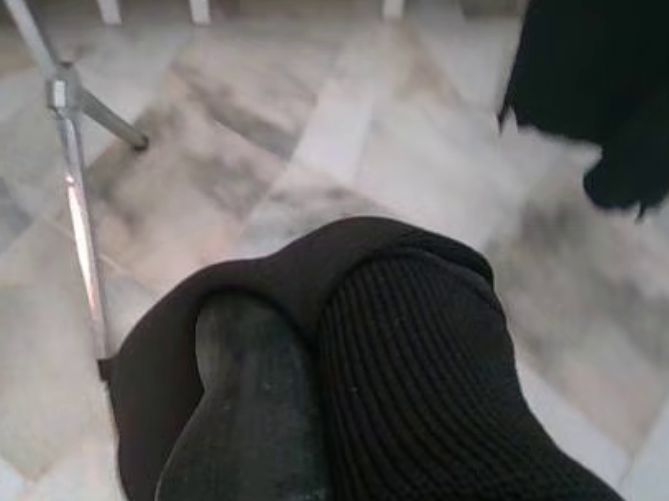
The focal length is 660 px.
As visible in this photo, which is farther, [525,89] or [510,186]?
[510,186]

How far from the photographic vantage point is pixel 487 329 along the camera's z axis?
0.08m

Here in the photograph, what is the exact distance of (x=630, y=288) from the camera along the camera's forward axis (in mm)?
956

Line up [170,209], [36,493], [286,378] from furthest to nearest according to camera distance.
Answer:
[170,209] → [36,493] → [286,378]

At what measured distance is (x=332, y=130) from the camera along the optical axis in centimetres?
114.3

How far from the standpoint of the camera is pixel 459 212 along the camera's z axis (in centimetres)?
102.9

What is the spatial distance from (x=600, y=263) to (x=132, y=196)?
70.7 cm

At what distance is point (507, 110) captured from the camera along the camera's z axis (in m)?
0.93

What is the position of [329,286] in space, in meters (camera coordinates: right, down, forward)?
(-0.001, 0.004, 0.081)

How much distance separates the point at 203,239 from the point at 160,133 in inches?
10.00

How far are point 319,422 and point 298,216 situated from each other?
952mm

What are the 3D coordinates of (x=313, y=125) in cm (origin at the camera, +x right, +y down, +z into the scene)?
(-3.8, -21.4, 114.8)

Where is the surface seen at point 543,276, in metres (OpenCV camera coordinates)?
(0.292, 0.038, 0.961)

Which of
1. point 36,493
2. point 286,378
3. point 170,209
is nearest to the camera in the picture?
point 286,378

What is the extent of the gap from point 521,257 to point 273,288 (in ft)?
3.08

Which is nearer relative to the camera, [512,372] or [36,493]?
[512,372]

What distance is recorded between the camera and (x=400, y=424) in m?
0.06

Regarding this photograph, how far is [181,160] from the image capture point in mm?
1083

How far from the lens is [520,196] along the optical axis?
1.06 meters

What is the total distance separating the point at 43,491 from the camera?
734mm

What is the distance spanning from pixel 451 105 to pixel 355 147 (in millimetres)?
202

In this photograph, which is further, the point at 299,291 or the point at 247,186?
the point at 247,186
